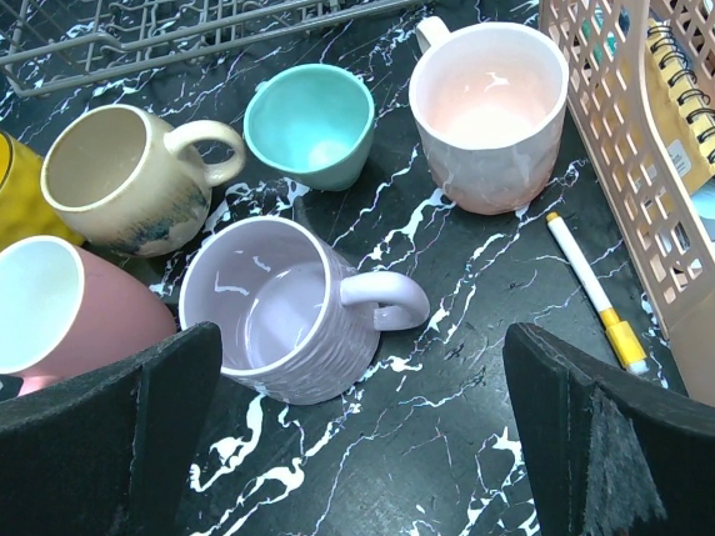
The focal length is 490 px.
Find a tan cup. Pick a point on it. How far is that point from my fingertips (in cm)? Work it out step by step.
Where the fingertips would meet: pixel (362, 331), depth ≈ 14.9 cm
Tan cup: pixel (129, 183), depth ≈ 30.8 cm
Ahead = object depth − fingertip depth = 30.8 − 14.9 = 15.9 cm
Right of the fingertips ≈ -15.6 cm
Down from the fingertips ≈ -7.5 cm
Straight-line distance = √(ahead² + right² + down²) = √(15.9² + (-15.6)² + (-7.5)²) = 23.5 cm
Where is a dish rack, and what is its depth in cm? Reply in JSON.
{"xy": [68, 28], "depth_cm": 53.0}
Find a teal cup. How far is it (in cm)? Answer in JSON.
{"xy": [309, 118], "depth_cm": 37.3}
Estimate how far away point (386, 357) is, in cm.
32.3
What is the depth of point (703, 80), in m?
0.322
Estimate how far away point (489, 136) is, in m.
0.308
